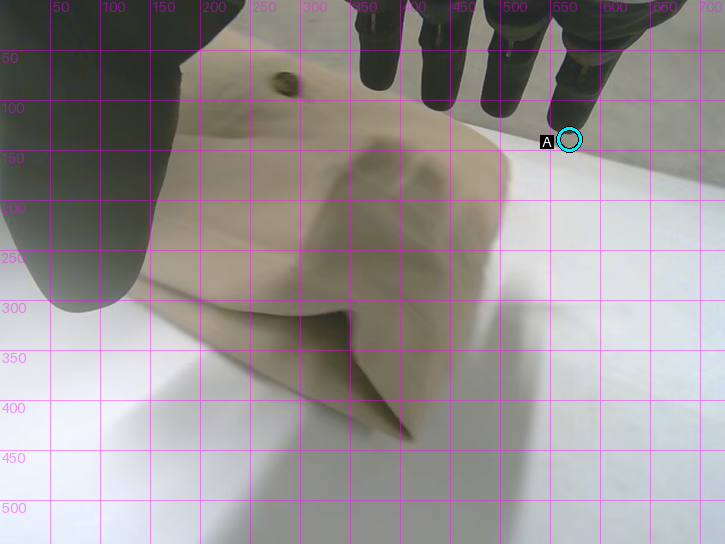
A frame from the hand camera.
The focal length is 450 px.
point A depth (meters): 0.656
